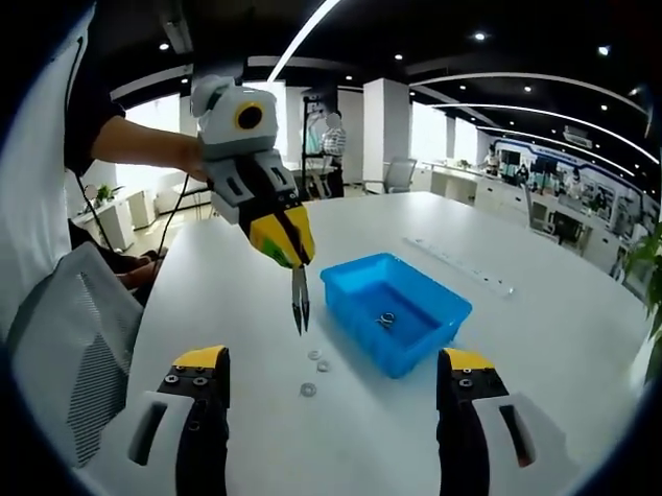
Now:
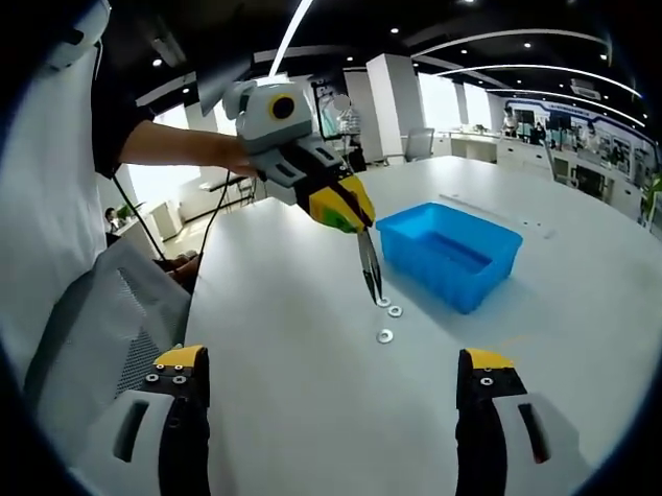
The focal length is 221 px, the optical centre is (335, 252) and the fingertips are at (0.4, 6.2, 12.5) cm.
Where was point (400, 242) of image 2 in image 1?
[340, 297]
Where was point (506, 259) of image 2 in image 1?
[450, 329]
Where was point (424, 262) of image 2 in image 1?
[359, 321]
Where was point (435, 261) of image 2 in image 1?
[369, 323]
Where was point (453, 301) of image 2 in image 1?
[384, 364]
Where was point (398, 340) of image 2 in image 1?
[321, 397]
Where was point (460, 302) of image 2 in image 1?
[391, 366]
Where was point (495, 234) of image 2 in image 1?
[444, 299]
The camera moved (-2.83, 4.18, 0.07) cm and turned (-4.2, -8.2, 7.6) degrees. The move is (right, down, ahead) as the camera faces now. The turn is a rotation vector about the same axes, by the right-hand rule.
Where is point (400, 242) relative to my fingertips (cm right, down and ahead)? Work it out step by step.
Match in image 1: (340, 297)
Lens distortion: small
Without the rotation = (340, 297) rotated by (4.2, 8.2, -7.6) degrees = (377, 278)
Parallax in y = 278 - 242 = 36 px
Pixels from centre = 278 - 252 = 26 px
Depth = (focal length * move down - pixels from centre * move ahead) / parallax = (221 * 4.18 - 26 * 0.07) / 36 = (923.78 - 1.82) / 36 = 921.96 / 36 = 25.6 cm
Right of the camera: about 7.8 cm
Down from the camera: about -1.1 cm
Offset = (right, down, depth) - fingertips = (7.8, -1.1, 25.6) - (0.4, 6.2, 12.5) = (7.4, -7.3, 13.1) cm
Is that point where the fingertips would close? no
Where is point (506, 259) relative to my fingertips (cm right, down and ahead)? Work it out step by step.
Match in image 1: (450, 329)
Lens distortion: too large to triangulate
Estimated depth: about 18.4 cm
Right of the camera: about 18.3 cm
Down from the camera: about 0.8 cm
Offset = (right, down, depth) - fingertips = (18.3, 0.8, 18.4) - (0.4, 6.2, 12.5) = (17.9, -5.4, 5.9) cm
Is that point where the fingertips would close? no
